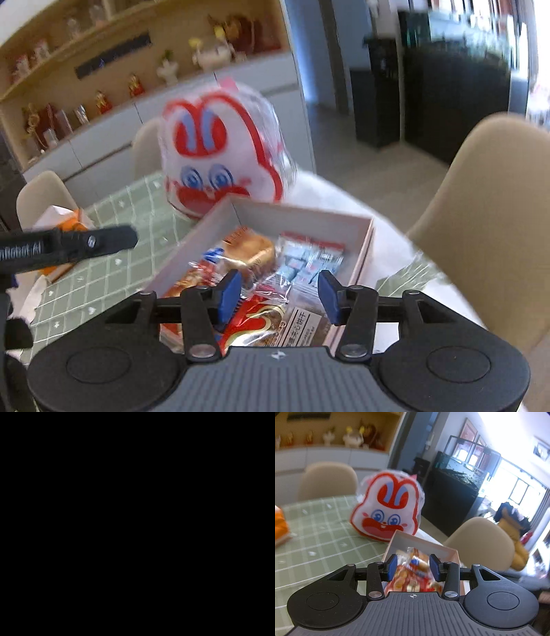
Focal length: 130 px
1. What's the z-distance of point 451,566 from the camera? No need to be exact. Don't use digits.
ninety-three millimetres
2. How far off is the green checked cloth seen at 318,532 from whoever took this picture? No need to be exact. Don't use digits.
three hundred fourteen millimetres
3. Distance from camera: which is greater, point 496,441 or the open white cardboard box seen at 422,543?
point 496,441
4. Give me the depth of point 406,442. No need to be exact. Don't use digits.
two thousand six hundred twenty-five millimetres
